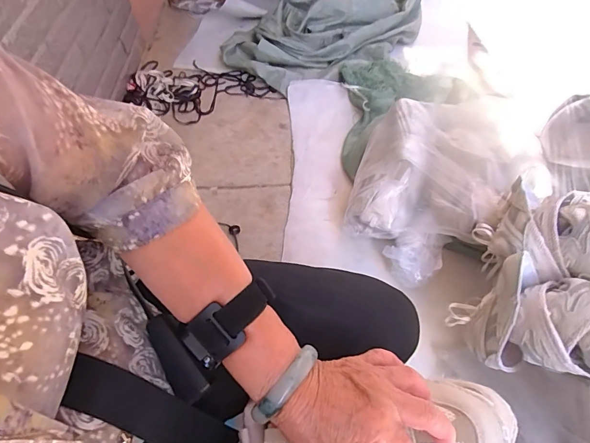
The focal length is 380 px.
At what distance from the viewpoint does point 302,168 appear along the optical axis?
1066mm

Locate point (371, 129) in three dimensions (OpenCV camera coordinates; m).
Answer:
(0.211, -0.255, 1.042)

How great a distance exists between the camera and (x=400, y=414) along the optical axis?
271 millimetres

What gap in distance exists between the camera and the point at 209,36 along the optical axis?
56.48 inches

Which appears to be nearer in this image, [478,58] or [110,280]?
[110,280]

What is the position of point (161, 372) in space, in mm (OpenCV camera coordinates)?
(-104, 117, 289)

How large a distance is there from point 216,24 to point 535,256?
1374mm

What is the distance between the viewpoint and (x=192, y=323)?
0.265 m

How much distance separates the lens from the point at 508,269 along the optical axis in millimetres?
619

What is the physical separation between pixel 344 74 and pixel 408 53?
1.108 ft

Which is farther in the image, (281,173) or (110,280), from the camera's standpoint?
(281,173)

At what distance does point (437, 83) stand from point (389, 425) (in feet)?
3.940

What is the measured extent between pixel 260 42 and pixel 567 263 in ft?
3.678

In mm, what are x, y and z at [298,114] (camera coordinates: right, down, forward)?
(11, -339, 1187)

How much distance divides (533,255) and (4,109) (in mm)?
716

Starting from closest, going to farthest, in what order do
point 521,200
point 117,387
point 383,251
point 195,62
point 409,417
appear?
point 117,387 < point 409,417 < point 521,200 < point 383,251 < point 195,62

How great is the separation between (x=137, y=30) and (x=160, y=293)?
1.448m

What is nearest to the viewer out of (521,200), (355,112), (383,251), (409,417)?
(409,417)

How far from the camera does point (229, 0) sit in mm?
1471

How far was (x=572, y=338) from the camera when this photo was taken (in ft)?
1.815

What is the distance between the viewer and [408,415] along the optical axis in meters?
0.272

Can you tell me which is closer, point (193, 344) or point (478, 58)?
point (193, 344)

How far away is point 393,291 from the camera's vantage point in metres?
0.423
